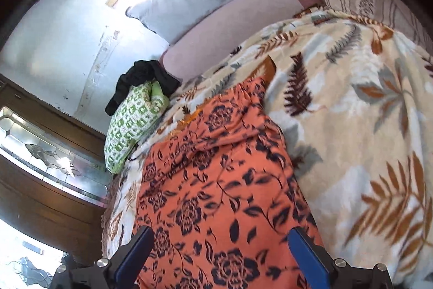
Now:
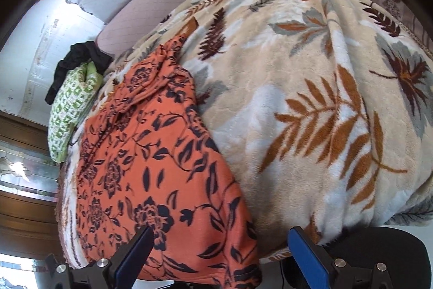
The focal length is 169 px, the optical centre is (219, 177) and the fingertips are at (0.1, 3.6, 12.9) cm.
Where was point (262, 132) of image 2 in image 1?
[350, 213]
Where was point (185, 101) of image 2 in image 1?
[286, 168]
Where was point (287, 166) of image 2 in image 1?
[363, 242]
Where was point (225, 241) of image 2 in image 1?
out of view
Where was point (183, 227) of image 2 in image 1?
[267, 280]
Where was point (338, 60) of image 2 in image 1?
[413, 147]
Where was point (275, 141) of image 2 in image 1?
[358, 220]
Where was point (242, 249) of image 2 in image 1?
out of view
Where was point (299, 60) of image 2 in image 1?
[382, 138]
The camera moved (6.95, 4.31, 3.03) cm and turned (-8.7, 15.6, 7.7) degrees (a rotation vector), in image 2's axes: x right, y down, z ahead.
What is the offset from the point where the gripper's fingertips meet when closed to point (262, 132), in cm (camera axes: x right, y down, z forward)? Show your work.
In image 1: (350, 213)
Lens distortion: too large to triangulate
Depth ≈ 16.4 cm
Right of the camera ≈ 4.3 cm
Down from the camera ≈ -4.5 cm
From the fingertips = (right, down, depth) - fingertips = (4.3, -4.5, 16.4) - (0.1, 3.6, 12.9) = (4.2, -8.1, 3.5) cm
Would closing now pinch that exact spot? no
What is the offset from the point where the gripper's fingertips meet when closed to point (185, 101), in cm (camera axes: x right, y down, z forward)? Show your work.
In image 1: (286, 168)
Lens distortion: too large to triangulate
Depth ≈ 20.1 cm
Right of the camera ≈ -4.5 cm
Down from the camera ≈ -9.8 cm
From the fingertips = (right, down, depth) - fingertips = (-4.5, -9.8, 20.1) - (0.1, 3.6, 12.9) = (-4.6, -13.4, 7.2) cm
Would closing now pinch that exact spot? no
